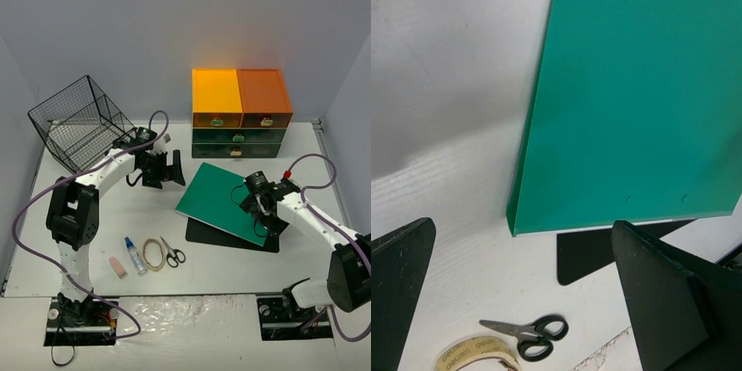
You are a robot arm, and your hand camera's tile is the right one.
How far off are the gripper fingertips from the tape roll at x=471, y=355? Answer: It's 171 mm.
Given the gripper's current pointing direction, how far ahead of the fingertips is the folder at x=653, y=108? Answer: Estimated 129 mm.
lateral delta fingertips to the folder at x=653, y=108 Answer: Close to 103 mm to the right.
